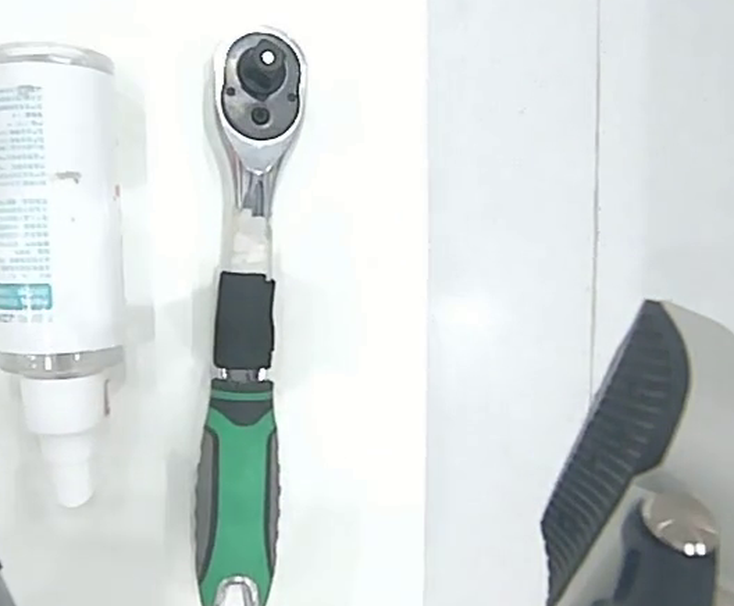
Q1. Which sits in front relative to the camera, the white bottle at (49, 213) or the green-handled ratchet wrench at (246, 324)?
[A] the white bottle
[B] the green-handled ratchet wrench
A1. [A]

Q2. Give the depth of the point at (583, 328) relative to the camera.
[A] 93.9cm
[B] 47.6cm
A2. [A]

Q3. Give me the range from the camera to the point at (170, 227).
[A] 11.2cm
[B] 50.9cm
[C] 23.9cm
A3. [C]

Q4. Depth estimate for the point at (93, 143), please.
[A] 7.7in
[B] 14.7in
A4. [A]

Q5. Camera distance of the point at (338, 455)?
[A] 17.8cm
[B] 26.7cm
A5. [B]

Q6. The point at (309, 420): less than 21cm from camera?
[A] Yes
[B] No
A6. [B]

